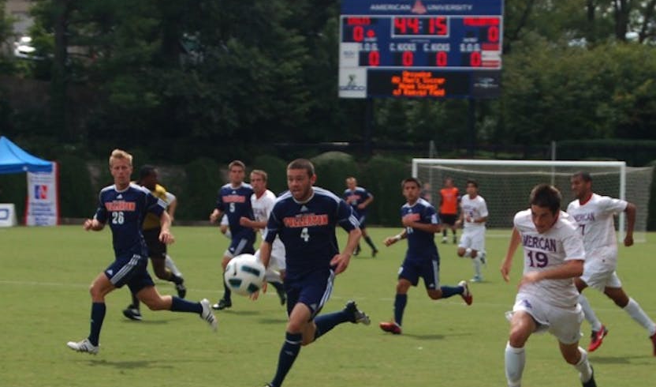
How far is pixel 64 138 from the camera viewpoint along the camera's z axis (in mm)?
58918

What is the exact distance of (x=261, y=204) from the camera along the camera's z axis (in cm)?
1789

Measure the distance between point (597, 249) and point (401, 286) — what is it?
7.77ft

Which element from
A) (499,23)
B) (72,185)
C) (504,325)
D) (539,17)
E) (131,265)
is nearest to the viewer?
(131,265)

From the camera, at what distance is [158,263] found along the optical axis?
1756 cm

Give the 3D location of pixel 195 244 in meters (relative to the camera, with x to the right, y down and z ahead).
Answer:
(-3.40, 1.30, 34.56)

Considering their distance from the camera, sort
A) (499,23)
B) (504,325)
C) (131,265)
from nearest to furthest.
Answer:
(131,265)
(504,325)
(499,23)

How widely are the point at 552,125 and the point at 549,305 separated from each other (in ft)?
168

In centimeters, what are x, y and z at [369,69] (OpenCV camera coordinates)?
(131, -394, 4283)

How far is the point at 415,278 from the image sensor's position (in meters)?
15.4

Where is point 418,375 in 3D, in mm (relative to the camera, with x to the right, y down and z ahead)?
(779, 1569, 11637)

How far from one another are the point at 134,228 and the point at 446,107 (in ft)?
157

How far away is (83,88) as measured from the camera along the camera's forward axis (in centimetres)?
6099

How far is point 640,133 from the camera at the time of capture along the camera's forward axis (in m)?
62.0

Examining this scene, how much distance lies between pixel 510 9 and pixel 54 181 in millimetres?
29871

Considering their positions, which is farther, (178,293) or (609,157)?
(609,157)

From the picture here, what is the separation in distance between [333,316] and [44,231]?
31.1m

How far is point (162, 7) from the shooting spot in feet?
191

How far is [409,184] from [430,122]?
44590mm

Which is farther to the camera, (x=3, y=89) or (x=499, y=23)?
(x=3, y=89)

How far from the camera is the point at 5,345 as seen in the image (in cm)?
1324

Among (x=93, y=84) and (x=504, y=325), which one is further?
(x=93, y=84)

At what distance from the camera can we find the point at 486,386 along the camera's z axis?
11042 mm
